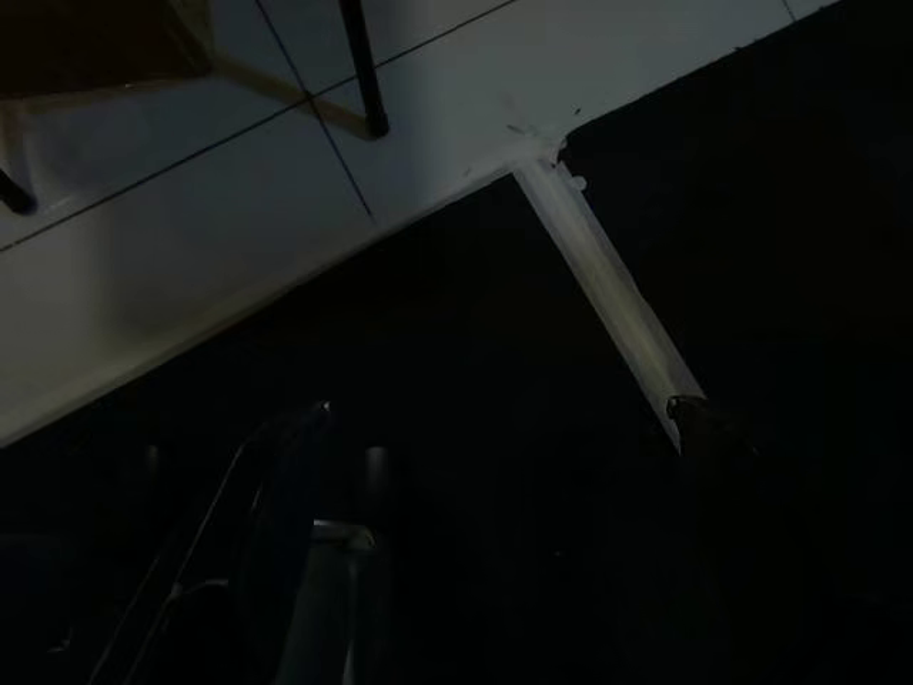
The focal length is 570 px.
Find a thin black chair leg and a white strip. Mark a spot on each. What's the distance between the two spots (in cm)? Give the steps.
Thin black chair leg: at (375, 129), depth ≈ 69.5 cm
White strip: at (632, 324), depth ≈ 69.5 cm
Gap in the image plane ≈ 39.3 cm
Depth gap = 69.5 − 69.5 = 0.0 cm
Distance = √(gap in the image plane² + depth gap²) = √(39.3² + 0.0²) = 39.3 cm
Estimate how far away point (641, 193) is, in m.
0.710
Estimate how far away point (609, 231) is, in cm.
70.5
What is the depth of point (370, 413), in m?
0.683
